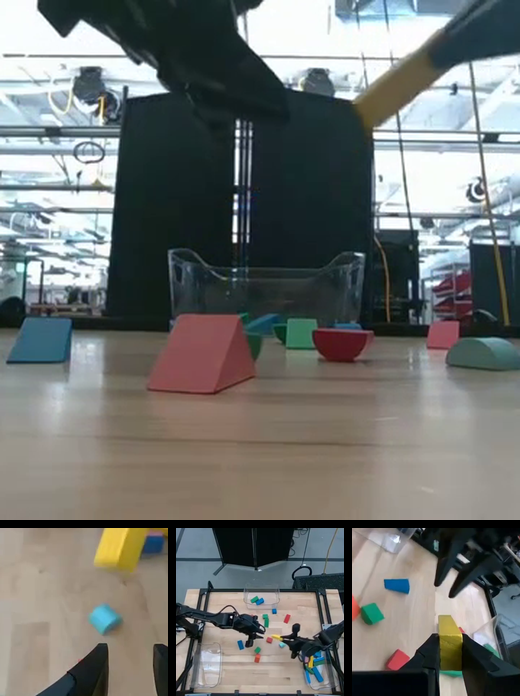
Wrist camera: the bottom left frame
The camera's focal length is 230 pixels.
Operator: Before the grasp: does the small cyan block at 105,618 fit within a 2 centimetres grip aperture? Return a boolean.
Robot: false
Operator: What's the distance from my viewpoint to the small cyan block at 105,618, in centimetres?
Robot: about 30 centimetres
